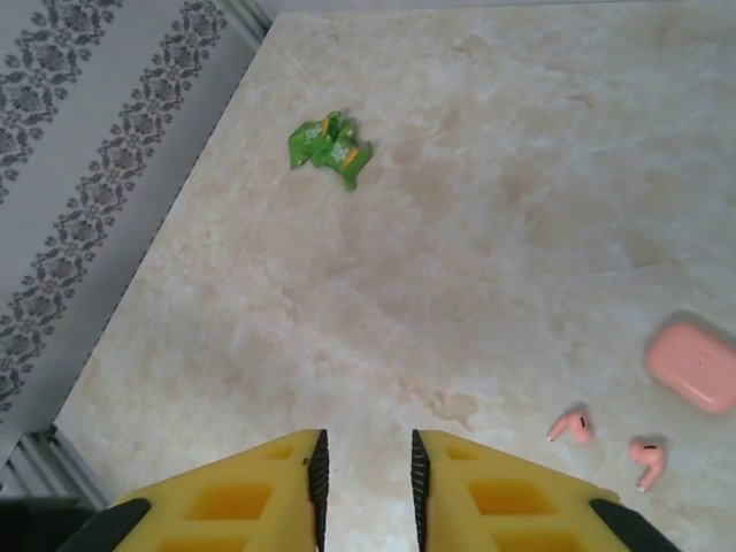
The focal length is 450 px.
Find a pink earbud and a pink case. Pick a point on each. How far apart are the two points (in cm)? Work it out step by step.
Pink earbud: at (648, 453), depth ≈ 30.2 cm
Pink case: at (691, 361), depth ≈ 30.3 cm
Gap in the image plane ≈ 6.9 cm
Depth gap = 30.3 - 30.2 = 0.1 cm
Straight-line distance = √(gap in the image plane² + depth gap²) = √(6.9² + 0.1²) = 6.9 cm
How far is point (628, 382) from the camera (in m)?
0.333
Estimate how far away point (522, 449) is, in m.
0.351
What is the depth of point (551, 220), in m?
0.401
